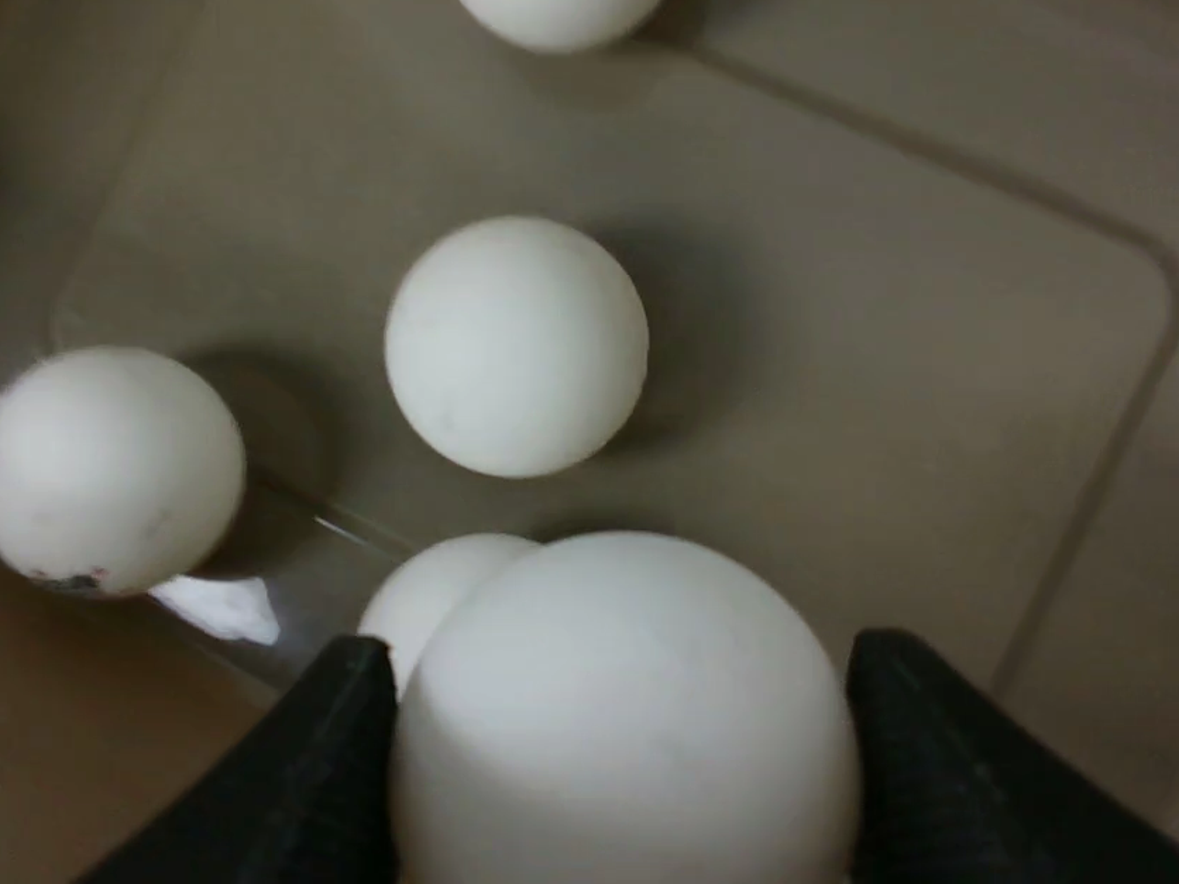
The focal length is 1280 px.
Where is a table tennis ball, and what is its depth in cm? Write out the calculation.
Position in the image: (106, 465)
Edges: (106, 347), (106, 594)
Span in the image = 594 − 347 = 247 px
Physical span ≈ 4.1 cm
Depth = focal length × physical span ÷ span in the image = 1280 × 4.1 ÷ 247 = 21.2 cm
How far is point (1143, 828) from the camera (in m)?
0.081
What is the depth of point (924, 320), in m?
0.231
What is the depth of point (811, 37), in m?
0.240
